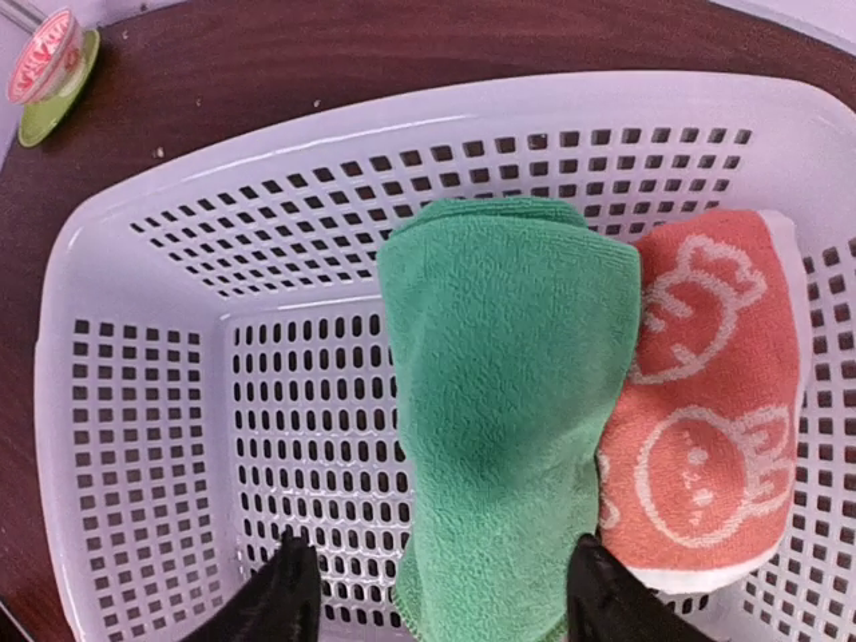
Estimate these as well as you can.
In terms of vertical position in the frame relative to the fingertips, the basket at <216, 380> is further up.
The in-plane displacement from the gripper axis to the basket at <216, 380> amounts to 13.0 cm left and 4.4 cm down.
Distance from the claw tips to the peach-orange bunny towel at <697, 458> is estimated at 9.5 cm.
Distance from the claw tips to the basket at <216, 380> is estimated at 20.0 cm.
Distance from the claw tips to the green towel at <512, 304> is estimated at 7.2 cm.
